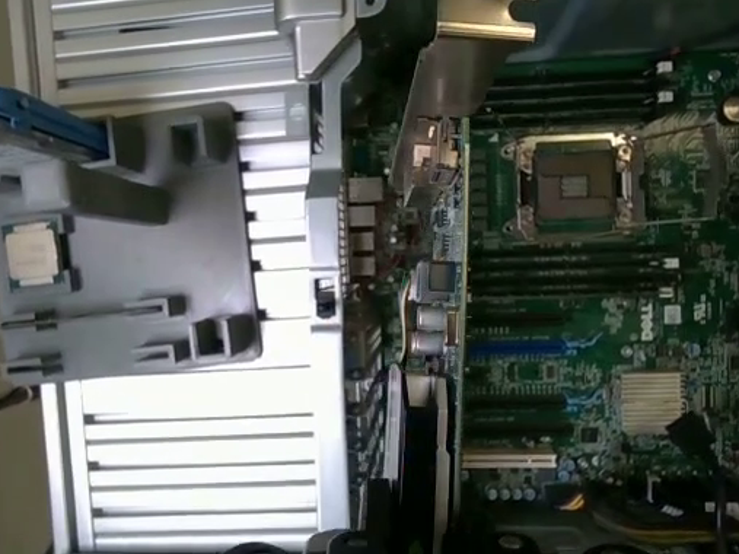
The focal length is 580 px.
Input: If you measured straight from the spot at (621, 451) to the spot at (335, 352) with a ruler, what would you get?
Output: About 0.253m
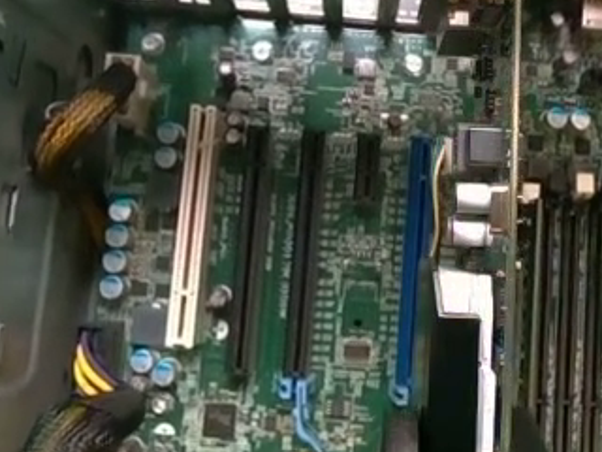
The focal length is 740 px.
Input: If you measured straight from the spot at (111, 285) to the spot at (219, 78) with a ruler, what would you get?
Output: About 0.085m
